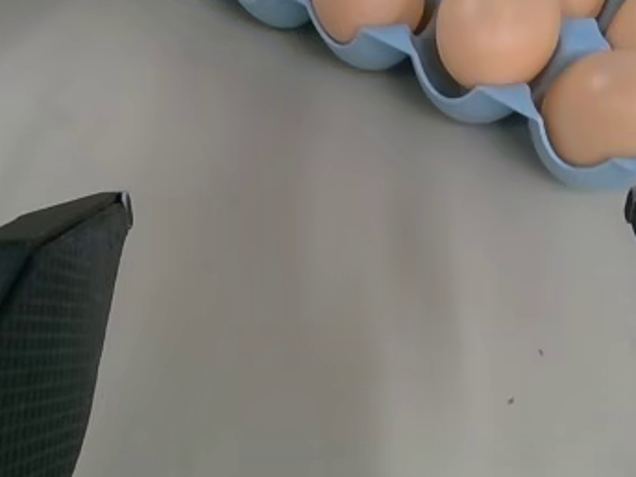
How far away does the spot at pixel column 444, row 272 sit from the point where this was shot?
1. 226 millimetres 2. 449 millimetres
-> 1.
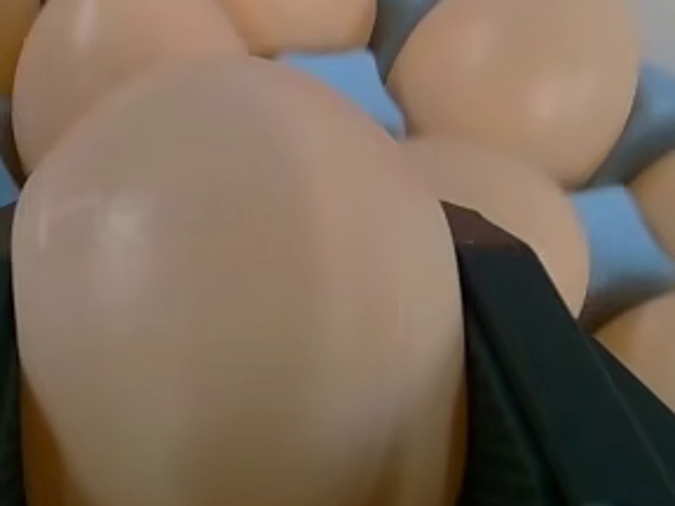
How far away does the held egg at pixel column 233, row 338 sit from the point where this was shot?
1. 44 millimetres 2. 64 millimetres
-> 2.
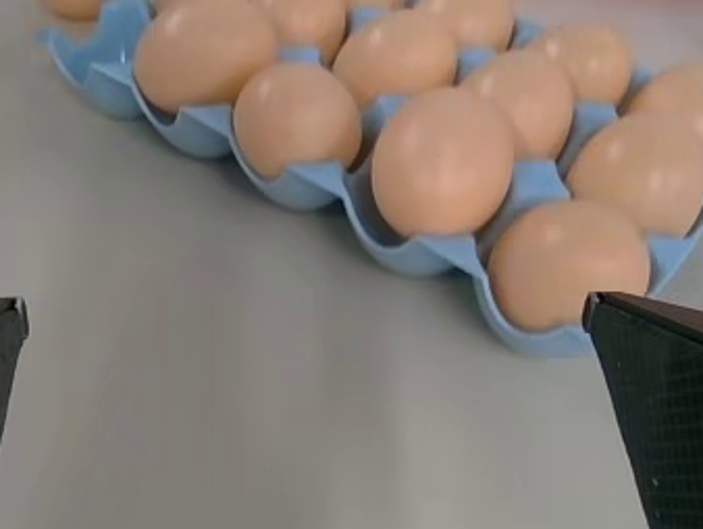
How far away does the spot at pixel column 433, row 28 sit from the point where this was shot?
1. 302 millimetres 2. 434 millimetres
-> 1.
